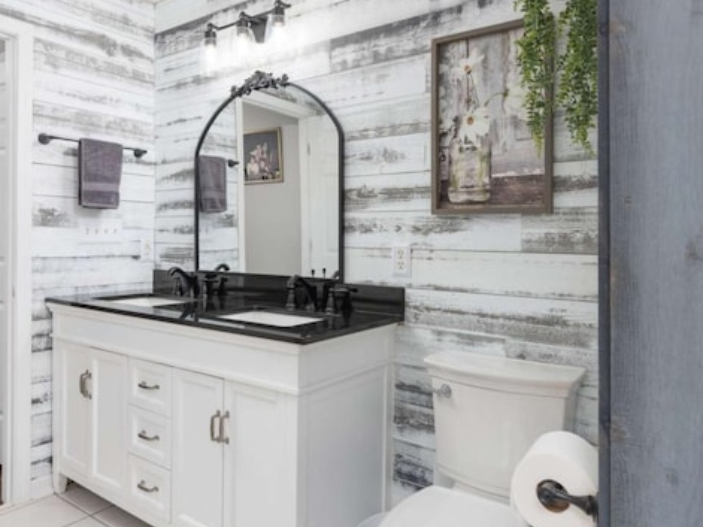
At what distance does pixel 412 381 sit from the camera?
6.64 feet

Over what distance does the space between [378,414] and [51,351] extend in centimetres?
165

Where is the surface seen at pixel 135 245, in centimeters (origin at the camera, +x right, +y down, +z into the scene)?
(-116, -10, 291)

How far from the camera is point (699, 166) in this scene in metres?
0.65

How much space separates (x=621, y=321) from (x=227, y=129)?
2235 mm

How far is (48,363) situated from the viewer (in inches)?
102

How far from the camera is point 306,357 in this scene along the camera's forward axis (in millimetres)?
1659

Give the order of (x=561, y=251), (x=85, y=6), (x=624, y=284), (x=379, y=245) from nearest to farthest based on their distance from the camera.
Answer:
(x=624, y=284), (x=561, y=251), (x=379, y=245), (x=85, y=6)

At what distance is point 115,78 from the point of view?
2.79 m

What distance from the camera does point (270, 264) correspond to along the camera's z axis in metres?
2.43

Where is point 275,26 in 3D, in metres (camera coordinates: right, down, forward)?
(-0.33, -1.04, 2.31)

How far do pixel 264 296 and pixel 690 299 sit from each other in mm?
1972

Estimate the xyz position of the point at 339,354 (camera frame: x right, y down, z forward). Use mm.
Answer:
(-39, 303, 1806)

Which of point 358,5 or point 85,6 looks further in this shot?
point 85,6

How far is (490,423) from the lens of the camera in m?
1.61

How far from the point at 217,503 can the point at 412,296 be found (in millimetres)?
998

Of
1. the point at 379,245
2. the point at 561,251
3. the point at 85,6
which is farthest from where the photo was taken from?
the point at 85,6

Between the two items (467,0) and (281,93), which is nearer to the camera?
(467,0)

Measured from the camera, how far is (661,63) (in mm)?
669

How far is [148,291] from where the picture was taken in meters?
2.88

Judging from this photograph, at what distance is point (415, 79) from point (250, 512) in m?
1.62

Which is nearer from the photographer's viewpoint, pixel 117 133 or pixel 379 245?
pixel 379 245

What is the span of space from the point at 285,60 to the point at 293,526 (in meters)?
1.85
